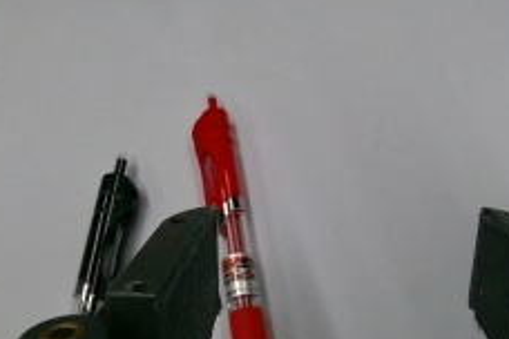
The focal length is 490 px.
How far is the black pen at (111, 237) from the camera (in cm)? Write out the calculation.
Actual span ~ 1.4 cm
Opposite edges: (88, 232), (127, 241)
Span in pixels = sqrt((127 - 88)**2 + (241 - 232)**2) = 40 px
Distance = focal length * actual span / span in pixels = 490 * 1.4 / 40 = 17.1 cm
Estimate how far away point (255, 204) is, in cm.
18.9
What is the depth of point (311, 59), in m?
0.222
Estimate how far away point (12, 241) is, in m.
0.187
